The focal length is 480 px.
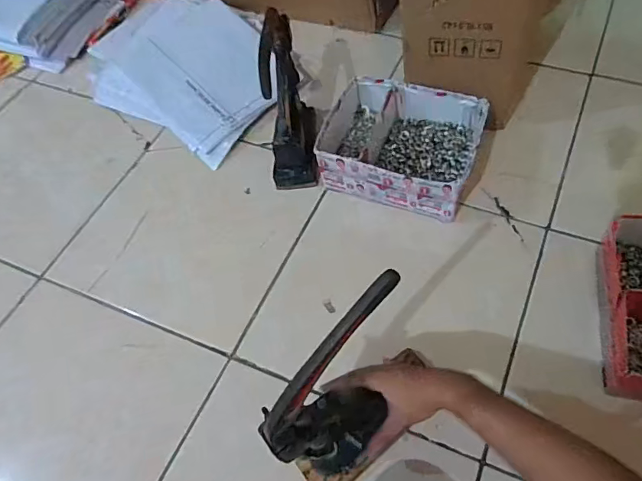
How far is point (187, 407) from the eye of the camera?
0.729 metres

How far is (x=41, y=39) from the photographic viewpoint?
3.961 feet

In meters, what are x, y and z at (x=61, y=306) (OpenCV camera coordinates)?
(-0.441, 0.114, 0.881)

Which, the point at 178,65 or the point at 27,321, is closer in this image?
the point at 27,321

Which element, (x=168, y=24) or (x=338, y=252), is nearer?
(x=338, y=252)

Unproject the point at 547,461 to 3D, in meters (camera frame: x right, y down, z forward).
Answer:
(0.218, 0.213, 0.433)

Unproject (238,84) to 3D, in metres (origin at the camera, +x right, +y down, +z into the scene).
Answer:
(-0.162, -0.317, 0.996)

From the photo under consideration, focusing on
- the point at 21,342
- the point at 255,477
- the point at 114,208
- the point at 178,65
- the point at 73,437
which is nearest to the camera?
the point at 255,477

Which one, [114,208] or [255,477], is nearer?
[255,477]

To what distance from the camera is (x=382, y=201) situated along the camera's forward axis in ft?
2.798

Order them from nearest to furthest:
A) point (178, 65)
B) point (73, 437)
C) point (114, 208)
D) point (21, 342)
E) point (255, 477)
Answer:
point (255, 477) → point (73, 437) → point (21, 342) → point (114, 208) → point (178, 65)

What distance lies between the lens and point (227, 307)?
2.739ft

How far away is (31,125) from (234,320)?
741mm

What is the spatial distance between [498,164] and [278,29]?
1.561ft

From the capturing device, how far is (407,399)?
552mm

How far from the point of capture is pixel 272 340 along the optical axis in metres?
0.769

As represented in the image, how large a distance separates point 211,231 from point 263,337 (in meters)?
0.248

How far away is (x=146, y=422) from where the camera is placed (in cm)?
73.9

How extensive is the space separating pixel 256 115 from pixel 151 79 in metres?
0.277

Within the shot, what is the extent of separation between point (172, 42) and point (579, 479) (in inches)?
43.68

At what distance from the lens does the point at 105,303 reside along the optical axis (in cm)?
86.4

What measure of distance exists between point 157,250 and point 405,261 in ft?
1.483

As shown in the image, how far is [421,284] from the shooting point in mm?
766
